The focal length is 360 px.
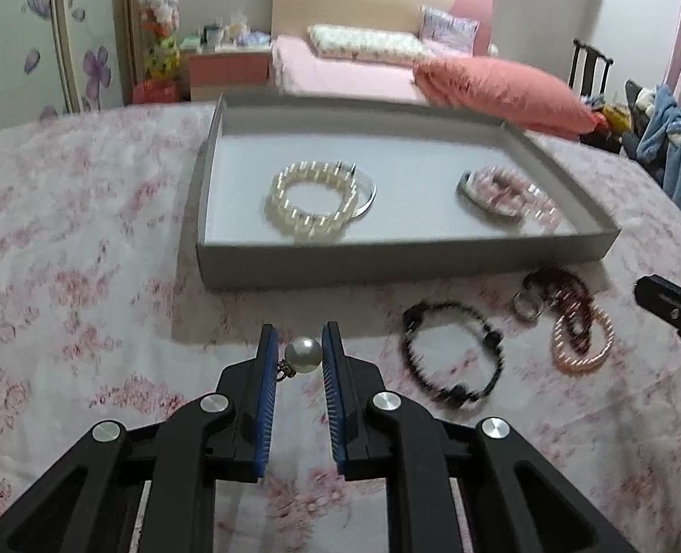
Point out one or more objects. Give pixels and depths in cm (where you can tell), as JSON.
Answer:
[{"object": "round white pearl earring", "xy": [303, 353], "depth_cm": 12.2}, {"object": "white pearl bracelet", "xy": [310, 200]}, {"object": "pink floral cloth", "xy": [42, 275], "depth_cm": 16.3}, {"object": "shallow grey cardboard tray", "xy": [402, 263], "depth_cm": 19.3}]

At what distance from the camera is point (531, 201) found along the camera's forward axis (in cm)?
27.9

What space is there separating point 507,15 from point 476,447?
9.513ft

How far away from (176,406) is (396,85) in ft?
5.130

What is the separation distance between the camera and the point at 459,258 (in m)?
0.201

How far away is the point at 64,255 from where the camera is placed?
177 mm

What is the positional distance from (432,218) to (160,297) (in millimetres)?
191

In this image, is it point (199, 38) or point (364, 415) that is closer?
point (364, 415)

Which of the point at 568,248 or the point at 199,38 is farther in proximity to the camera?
the point at 199,38

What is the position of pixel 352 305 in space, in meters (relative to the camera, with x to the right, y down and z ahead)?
(0.006, 0.016, 0.192)

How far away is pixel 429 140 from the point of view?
347 millimetres

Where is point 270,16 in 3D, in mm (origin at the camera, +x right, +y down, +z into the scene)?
(-381, -1542, 1679)

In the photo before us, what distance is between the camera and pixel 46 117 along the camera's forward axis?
887mm

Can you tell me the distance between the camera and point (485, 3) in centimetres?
173.9

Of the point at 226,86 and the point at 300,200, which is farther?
the point at 226,86

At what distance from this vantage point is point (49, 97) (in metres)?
0.871

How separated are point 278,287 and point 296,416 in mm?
73

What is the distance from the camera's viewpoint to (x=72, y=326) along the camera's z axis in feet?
0.485
